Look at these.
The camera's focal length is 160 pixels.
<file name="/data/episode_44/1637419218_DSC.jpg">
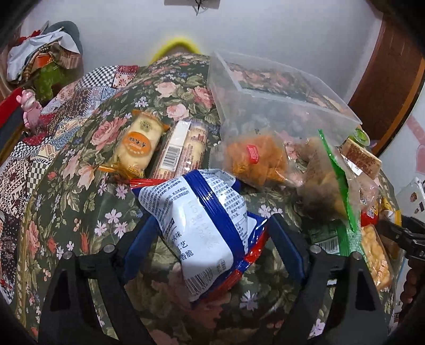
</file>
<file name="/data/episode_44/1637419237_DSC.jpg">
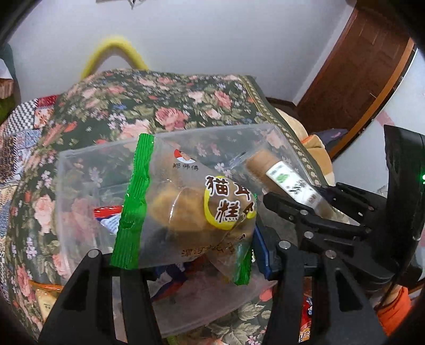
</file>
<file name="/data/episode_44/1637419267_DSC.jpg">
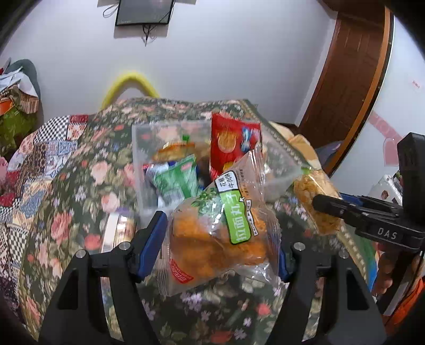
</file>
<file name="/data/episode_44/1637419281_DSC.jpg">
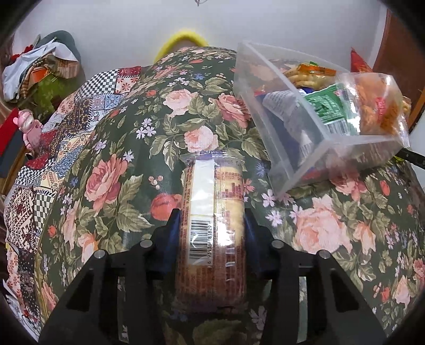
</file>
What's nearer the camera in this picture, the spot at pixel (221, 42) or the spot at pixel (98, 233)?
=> the spot at pixel (98, 233)
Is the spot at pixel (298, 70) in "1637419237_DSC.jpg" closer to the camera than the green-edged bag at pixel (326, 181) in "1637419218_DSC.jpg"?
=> nope
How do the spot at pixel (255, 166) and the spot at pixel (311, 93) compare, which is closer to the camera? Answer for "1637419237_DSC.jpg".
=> the spot at pixel (255, 166)
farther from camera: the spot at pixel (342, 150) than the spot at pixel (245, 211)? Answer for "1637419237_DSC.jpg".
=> yep
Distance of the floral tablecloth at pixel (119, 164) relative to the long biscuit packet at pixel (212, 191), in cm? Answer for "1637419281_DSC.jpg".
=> ~9.6 cm
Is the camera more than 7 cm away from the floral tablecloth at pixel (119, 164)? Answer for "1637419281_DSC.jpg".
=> yep
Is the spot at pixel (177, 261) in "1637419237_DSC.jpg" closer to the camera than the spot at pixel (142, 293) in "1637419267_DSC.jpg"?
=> yep
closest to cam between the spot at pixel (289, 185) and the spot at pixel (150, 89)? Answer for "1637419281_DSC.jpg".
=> the spot at pixel (289, 185)
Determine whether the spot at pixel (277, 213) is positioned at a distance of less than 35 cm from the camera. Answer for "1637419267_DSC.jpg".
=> yep
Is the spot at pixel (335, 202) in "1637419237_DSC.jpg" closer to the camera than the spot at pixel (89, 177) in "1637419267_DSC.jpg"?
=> yep
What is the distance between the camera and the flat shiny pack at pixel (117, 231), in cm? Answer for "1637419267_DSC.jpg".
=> ~17.8 cm
